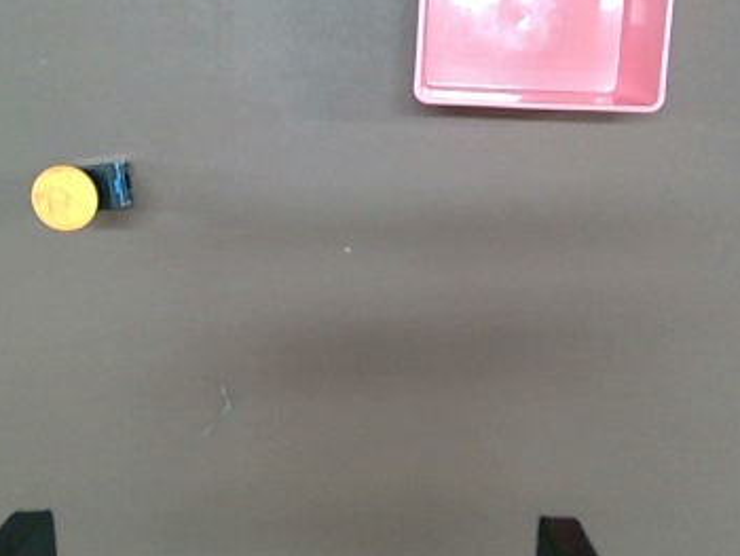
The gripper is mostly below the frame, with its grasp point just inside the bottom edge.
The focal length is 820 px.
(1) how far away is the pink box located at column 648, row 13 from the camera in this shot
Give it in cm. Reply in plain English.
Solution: Around 48.6 centimeters.
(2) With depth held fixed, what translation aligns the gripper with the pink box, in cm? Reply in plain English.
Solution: Slide 18.7 centimeters right and 15.6 centimeters up.
